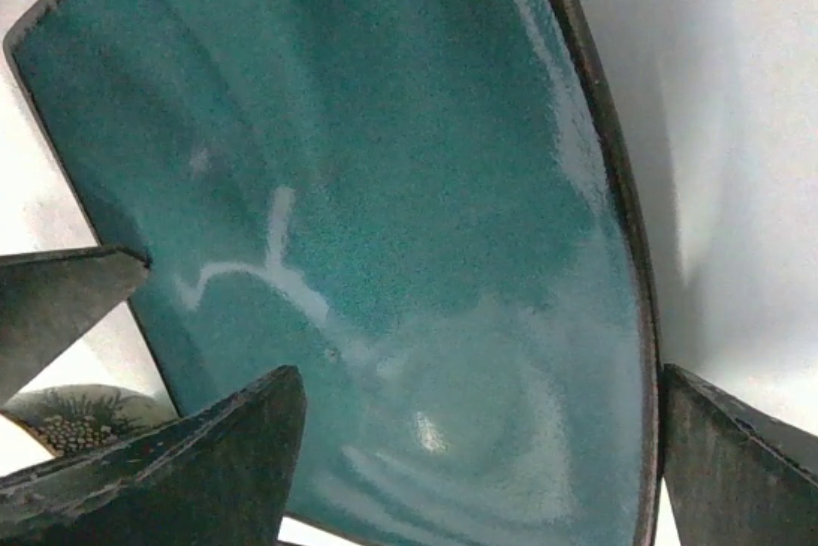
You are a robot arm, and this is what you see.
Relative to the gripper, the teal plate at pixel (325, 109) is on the left.
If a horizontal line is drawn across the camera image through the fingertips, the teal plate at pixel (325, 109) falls above it.
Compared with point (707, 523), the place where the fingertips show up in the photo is higher.
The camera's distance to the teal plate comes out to 15.0 centimeters.
